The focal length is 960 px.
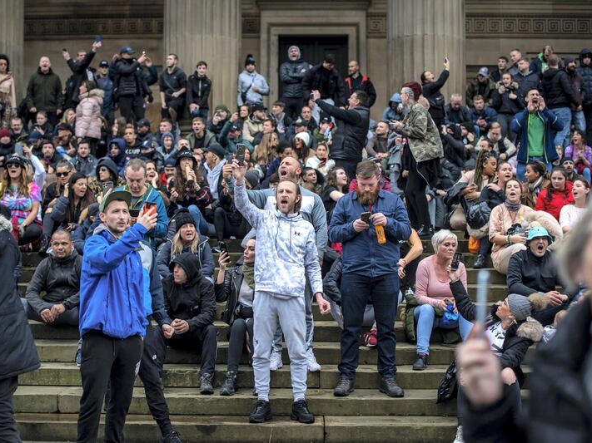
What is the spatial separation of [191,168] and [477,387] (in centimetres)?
1052

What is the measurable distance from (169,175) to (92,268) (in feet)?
22.7

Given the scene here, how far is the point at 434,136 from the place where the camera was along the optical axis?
12268mm

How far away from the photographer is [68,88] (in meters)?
18.2

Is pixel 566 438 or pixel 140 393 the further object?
pixel 140 393

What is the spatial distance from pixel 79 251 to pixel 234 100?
8.54 meters

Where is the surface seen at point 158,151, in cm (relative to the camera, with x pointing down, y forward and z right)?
(-112, 1531, -220)

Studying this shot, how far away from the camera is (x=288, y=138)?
14915 mm

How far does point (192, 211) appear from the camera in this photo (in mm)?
11940

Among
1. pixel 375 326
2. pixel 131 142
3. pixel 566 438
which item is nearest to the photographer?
pixel 566 438

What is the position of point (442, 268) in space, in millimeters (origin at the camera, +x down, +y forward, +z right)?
(480, 9825, 1507)

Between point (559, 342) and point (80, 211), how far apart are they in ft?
33.9

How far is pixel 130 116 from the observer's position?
1755 centimetres

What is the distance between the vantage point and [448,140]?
14.9m

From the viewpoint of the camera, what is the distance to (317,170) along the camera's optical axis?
40.1 feet

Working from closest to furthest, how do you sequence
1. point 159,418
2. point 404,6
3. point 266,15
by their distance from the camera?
1. point 159,418
2. point 404,6
3. point 266,15

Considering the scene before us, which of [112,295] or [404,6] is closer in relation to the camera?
[112,295]

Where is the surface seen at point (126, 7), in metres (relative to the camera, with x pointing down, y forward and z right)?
(-5.31, 23.69, -4.18)

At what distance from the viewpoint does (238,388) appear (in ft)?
30.6

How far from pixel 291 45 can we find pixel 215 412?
15626 millimetres

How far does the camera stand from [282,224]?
8634 millimetres

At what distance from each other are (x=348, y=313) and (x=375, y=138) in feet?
21.7

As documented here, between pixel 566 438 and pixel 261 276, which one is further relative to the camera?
pixel 261 276
